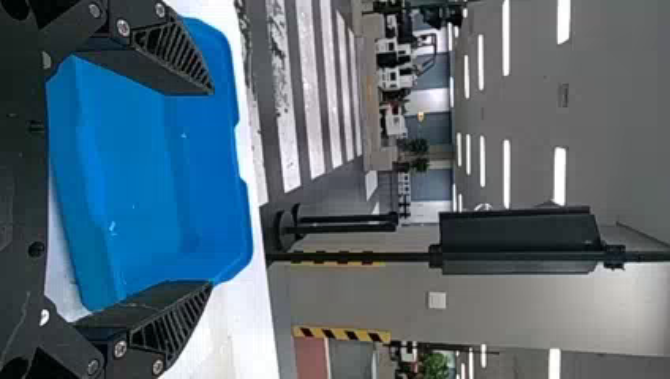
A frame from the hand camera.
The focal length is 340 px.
Report the depth value at the point at (x=447, y=142).
1) 24.4 feet
2) 56.8 feet
3) 37.3 feet
3)
Report the depth value at the point at (x=289, y=135).
1) 1.2 feet
2) 4.8 feet
3) 9.8 feet
4) 2.4 feet
3)
Report the depth value at the point at (x=338, y=165).
1) 15.4 feet
2) 9.4 feet
3) 3.5 feet
4) 5.7 feet
1)
